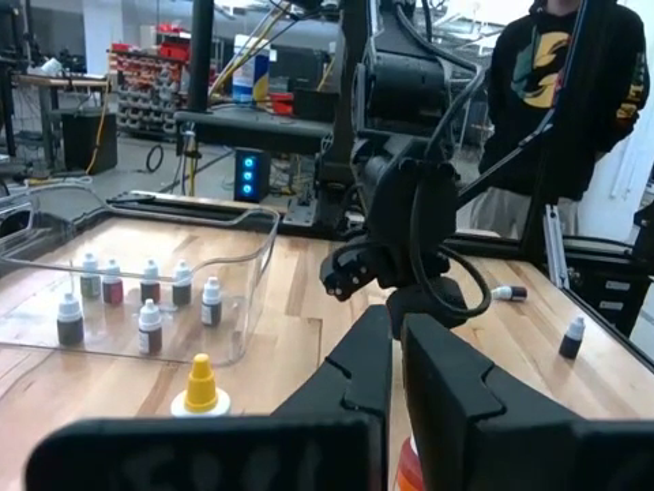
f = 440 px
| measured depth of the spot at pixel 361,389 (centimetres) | 6 |
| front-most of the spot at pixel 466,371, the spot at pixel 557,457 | spot at pixel 557,457 |
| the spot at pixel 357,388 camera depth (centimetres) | 6 |
